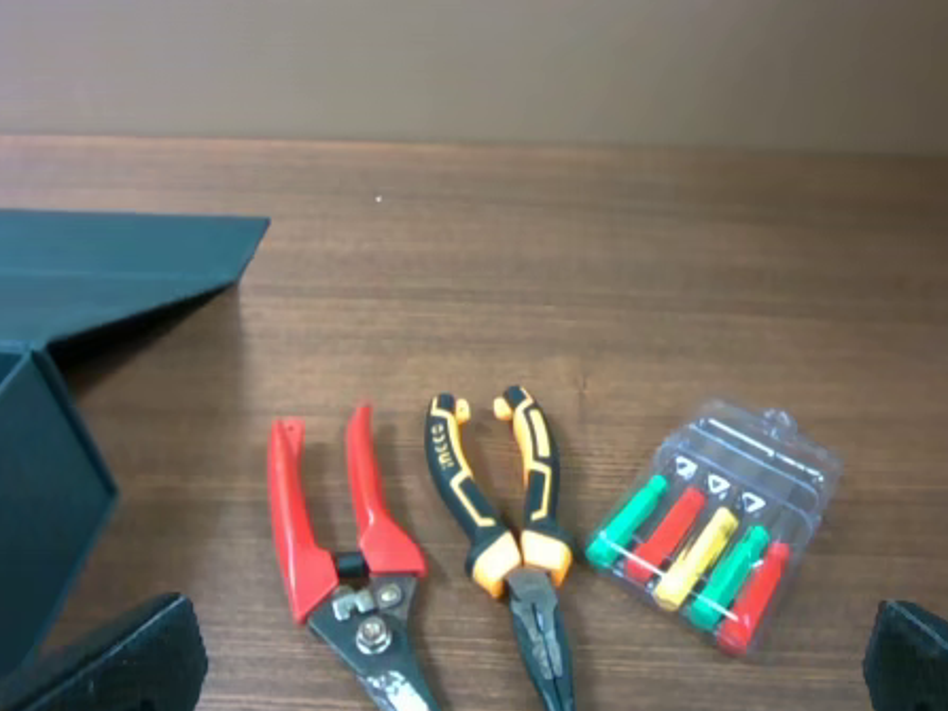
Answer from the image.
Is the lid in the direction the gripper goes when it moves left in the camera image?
Yes

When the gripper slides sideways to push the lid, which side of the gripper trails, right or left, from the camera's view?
Right

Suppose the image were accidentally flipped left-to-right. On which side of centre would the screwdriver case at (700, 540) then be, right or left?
Left

